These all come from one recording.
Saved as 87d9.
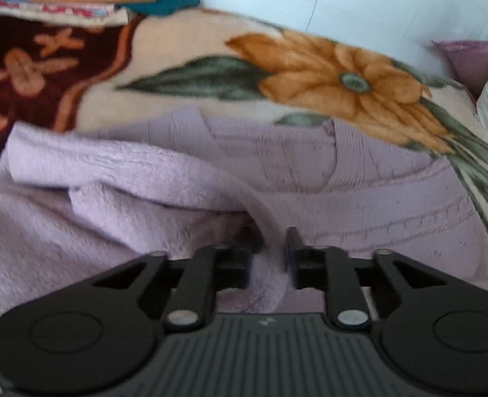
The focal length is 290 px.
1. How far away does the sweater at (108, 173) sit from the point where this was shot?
0.162 meters.
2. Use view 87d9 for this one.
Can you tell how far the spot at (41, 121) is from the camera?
0.245 meters.
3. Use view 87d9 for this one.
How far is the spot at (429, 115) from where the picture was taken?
0.536 meters.
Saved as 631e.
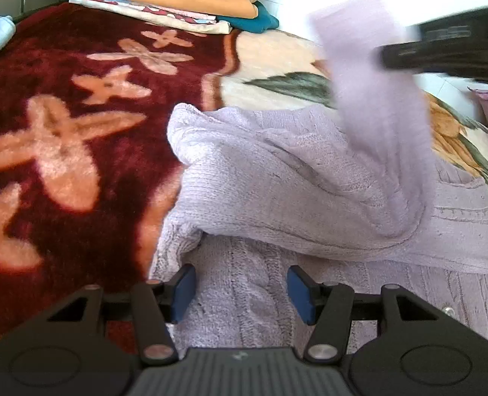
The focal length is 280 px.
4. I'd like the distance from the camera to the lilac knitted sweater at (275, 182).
0.187 meters.
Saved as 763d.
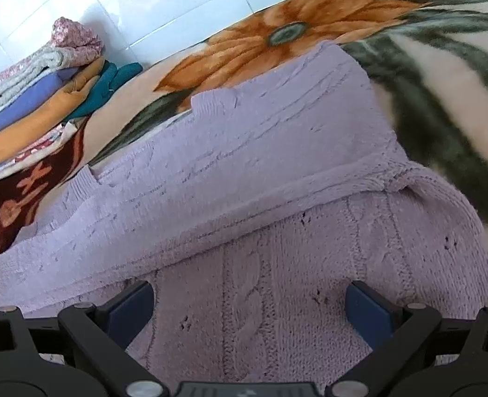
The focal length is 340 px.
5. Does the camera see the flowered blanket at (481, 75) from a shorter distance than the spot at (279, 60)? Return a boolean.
True
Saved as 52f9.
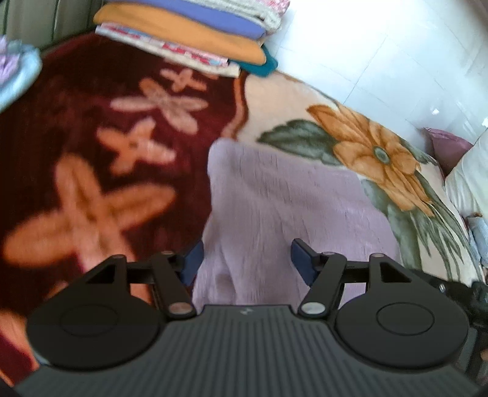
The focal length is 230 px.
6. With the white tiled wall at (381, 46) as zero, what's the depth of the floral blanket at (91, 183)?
-0.423 meters.
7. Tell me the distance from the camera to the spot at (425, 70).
0.634 meters.
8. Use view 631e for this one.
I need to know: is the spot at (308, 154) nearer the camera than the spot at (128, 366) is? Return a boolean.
False
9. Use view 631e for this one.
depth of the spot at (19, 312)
0.110 meters.
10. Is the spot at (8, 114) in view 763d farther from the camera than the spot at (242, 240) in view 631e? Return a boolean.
True
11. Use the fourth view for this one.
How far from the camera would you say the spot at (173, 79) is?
0.415 meters.
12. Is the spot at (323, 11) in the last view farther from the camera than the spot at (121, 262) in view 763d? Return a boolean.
True
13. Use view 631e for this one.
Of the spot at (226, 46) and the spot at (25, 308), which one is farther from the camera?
The spot at (226, 46).
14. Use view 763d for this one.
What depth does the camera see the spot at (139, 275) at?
0.217 meters.
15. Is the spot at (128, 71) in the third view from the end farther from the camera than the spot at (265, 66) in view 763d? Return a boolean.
False
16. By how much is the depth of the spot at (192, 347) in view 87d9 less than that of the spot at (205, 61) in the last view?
0.423 meters.
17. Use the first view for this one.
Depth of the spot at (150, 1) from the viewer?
0.437 meters.
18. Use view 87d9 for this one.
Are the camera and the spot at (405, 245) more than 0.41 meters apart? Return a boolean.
False
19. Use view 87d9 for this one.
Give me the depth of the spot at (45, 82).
0.289 meters.
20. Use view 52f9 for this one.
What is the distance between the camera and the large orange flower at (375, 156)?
0.576 meters.
